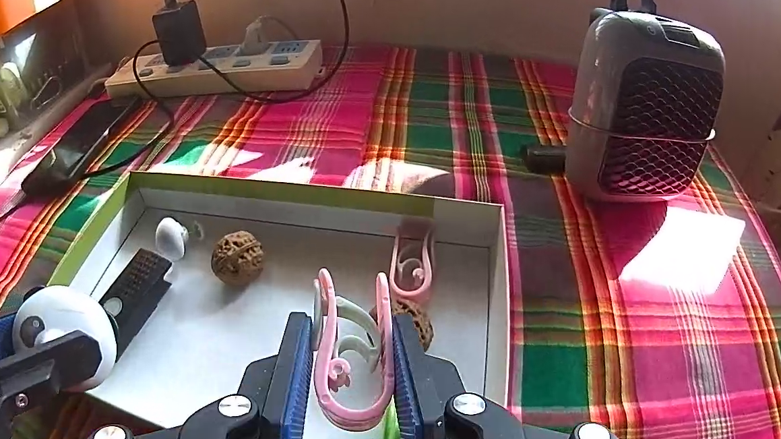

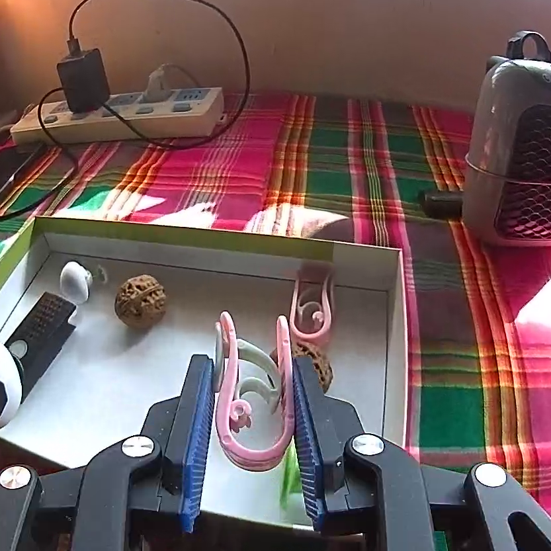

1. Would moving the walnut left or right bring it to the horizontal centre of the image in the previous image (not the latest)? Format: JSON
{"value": "right"}
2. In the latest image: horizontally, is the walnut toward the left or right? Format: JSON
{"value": "left"}
